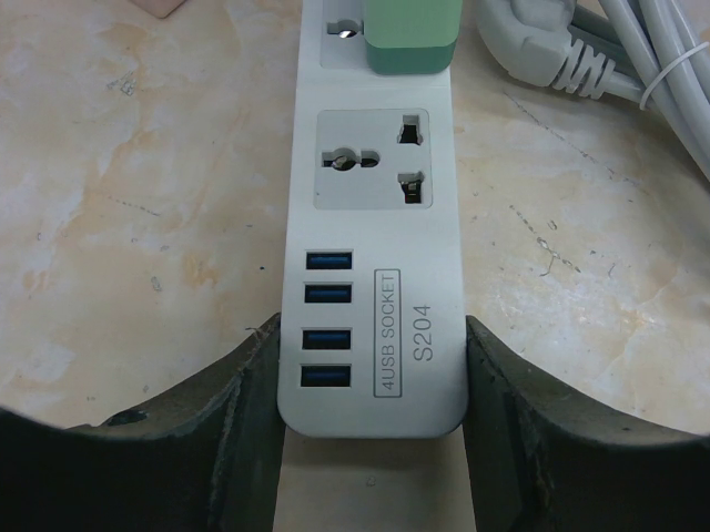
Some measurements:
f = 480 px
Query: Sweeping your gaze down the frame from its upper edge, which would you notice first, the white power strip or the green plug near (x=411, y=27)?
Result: the green plug
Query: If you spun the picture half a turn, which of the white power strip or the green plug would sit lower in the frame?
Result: the green plug
